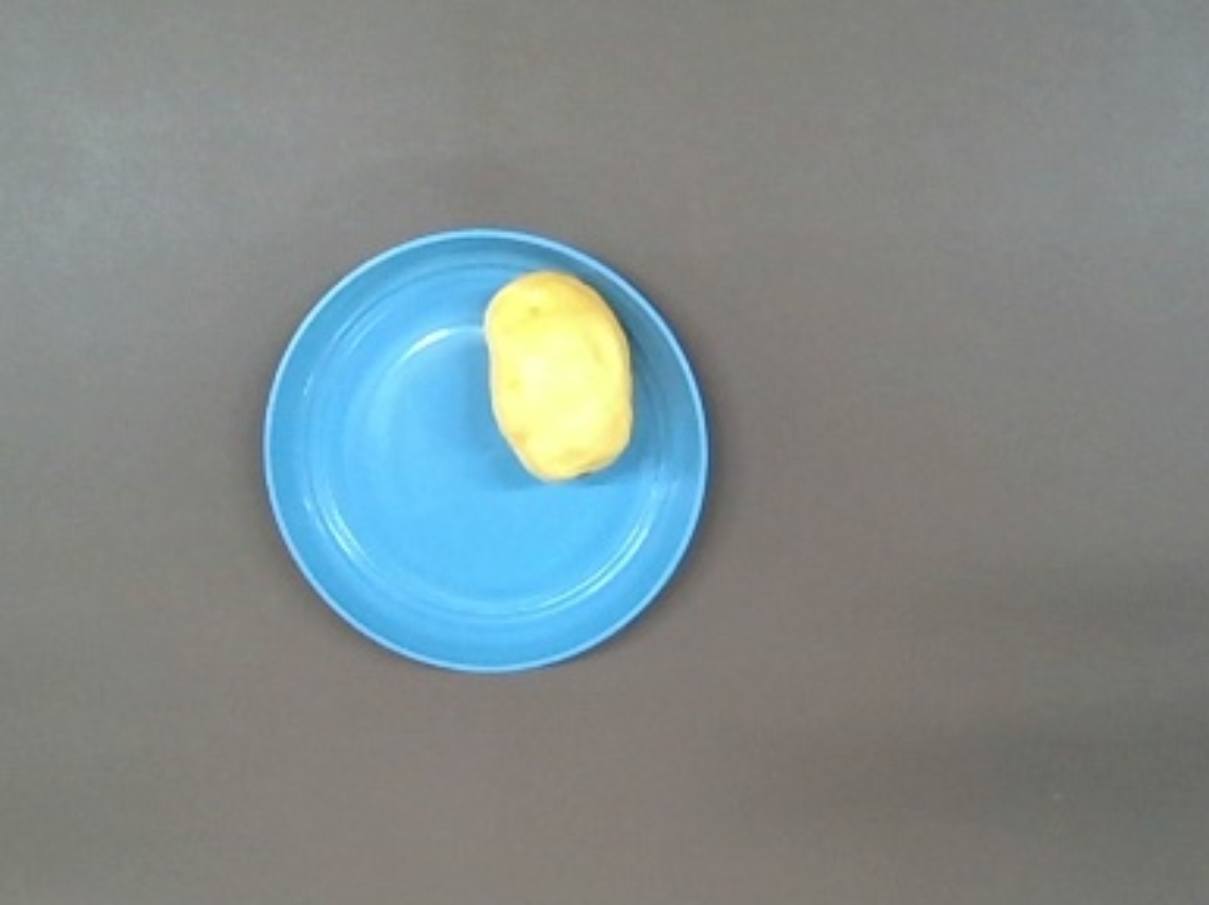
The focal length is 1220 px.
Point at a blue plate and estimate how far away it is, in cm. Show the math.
Pixel: (468, 562)
Endpoints: (487, 230), (487, 671)
Size in pixels = 671 - 230 = 441 px
True size ~ 20.2 cm
Distance = focal length * true size / size in pixels = 1220 * 20.2 / 441 = 55.9 cm
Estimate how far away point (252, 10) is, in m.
0.533
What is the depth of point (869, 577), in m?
0.573
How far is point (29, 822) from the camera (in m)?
0.613
